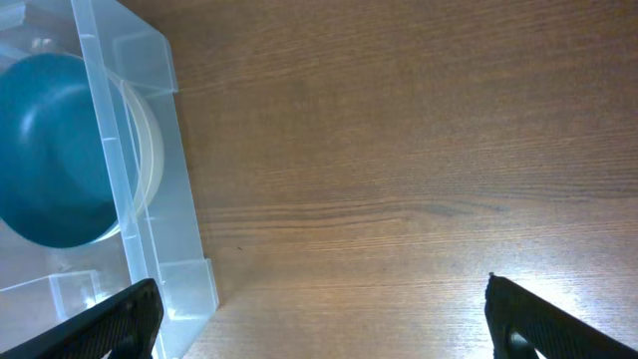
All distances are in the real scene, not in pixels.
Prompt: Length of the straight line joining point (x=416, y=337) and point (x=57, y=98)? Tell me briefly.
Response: Between point (x=416, y=337) and point (x=57, y=98), the distance is 49.7 cm.

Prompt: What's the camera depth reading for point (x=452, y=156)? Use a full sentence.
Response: Relative to the camera, point (x=452, y=156) sits at a depth of 33.5 cm.

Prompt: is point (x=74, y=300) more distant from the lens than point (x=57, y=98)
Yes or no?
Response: Yes

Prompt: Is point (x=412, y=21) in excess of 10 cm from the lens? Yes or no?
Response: Yes

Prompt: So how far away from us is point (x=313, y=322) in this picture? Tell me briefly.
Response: The z-distance from the camera to point (x=313, y=322) is 38.2 cm.

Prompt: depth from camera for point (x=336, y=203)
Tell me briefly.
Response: The camera is separated from point (x=336, y=203) by 36.3 cm.

